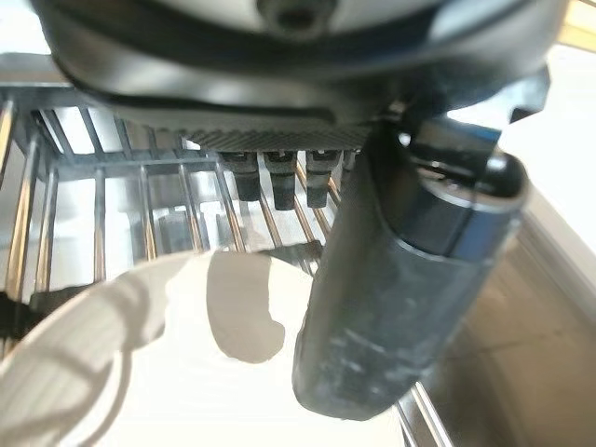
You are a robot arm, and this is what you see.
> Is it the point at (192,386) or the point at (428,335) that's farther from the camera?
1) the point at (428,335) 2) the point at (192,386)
2) the point at (192,386)
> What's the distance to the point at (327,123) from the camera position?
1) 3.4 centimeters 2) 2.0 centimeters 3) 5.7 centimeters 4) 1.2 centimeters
3) 5.7 centimeters
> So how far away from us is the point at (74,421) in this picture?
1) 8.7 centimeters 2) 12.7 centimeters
2) 12.7 centimeters
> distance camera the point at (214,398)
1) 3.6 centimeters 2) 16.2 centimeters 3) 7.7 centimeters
2) 16.2 centimeters
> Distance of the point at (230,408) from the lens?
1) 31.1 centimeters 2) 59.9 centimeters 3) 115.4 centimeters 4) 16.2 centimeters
4) 16.2 centimeters
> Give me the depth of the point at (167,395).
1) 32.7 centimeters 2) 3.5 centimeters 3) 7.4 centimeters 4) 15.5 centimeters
4) 15.5 centimeters
